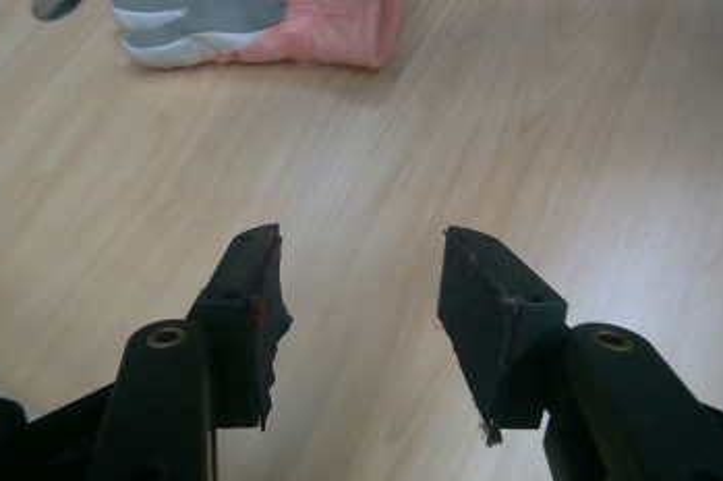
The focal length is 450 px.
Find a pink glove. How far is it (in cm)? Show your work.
Pixel: (191, 32)
Edge pixels: (127, 34), (396, 34)
Size in the image = 396 - 127 = 269 px
Physical size ~ 18.6 cm
Distance = focal length * physical size / size in the image = 450 * 18.6 / 269 = 31.1 cm
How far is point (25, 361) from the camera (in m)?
0.26
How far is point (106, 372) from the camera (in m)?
0.25
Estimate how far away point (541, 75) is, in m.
0.27
